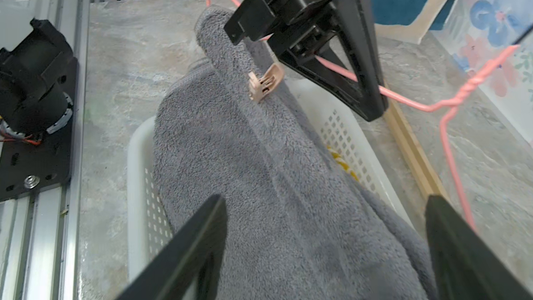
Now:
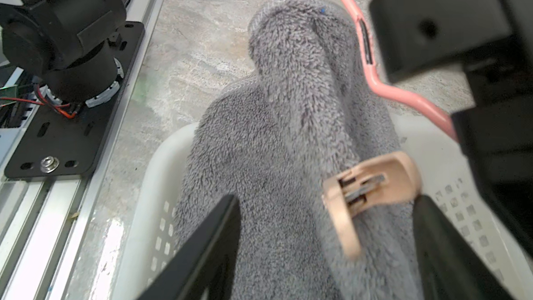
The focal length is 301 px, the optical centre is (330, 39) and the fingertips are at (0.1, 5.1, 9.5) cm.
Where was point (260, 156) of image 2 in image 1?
[203, 123]
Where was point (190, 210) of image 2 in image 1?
[163, 168]
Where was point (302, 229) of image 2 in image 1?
[238, 158]
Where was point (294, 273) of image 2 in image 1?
[236, 178]
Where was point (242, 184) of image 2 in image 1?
[195, 142]
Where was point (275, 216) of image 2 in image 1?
[219, 155]
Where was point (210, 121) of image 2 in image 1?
[164, 111]
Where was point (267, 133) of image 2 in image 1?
[205, 108]
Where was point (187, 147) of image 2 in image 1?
[152, 131]
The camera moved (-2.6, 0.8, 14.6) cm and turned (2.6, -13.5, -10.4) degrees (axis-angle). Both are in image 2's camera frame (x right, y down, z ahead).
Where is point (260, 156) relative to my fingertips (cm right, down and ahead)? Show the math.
Same point in image 1: (203, 123)
Lens distortion: small
Corrected for the turn = (203, 123) rotated by (-2.6, 13.5, 10.4) degrees = (266, 114)
Parallax in y = 114 − 156 = -42 px
Pixels from centre = 114 − 39 = 75 px
Depth = (focal length × move down − pixels from centre × move ahead) / parallax = (301 × 0.8 − 75 × 14.6) / (-42) = (240.8 − 1095) / (-42) = -854.2 / (-42) = 20.3 cm
Right of the camera ≈ -4.8 cm
Down from the camera ≈ 7.3 cm
From the fingertips = (right, down, depth) − fingertips = (-4.8, 7.3, 20.3) − (0.1, 5.1, 9.5) = (-4.9, 2.2, 10.8) cm
Would the fingertips close on that exact spot? no
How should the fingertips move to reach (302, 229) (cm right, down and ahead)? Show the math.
Same point in image 1: (238, 158)
Lens distortion: small
Corrected for the turn = (238, 158) rotated by (-2.6, 13.5, 10.4) degrees = (290, 156)
Parallax in y = 156 − 229 = -73 px
Pixels from centre = 156 − 39 = 117 px
Depth = (focal length × move down − pixels from centre × move ahead) / parallax = (301 × 0.8 − 117 × 14.6) / (-73) = (240.8 − 1708.2) / (-73) = -1467.4 / (-73) = 20.1 cm
Right of the camera ≈ -1.9 cm
Down from the camera ≈ 11.9 cm
From the fingertips = (right, down, depth) − fingertips = (-1.9, 11.9, 20.1) − (0.1, 5.1, 9.5) = (-2.0, 6.8, 10.6) cm
Would the fingertips close on that exact spot? no
